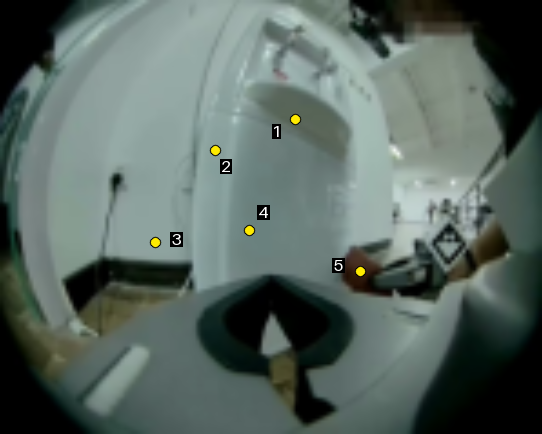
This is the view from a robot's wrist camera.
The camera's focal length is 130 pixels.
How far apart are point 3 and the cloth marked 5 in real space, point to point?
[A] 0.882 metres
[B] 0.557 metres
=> B
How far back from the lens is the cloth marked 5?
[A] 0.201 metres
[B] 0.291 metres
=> A
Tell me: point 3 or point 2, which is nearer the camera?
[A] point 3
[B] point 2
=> B
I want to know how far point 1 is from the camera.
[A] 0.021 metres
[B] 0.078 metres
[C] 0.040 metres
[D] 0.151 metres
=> D
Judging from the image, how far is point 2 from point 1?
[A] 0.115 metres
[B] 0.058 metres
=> A
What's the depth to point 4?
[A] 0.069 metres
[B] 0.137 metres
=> B
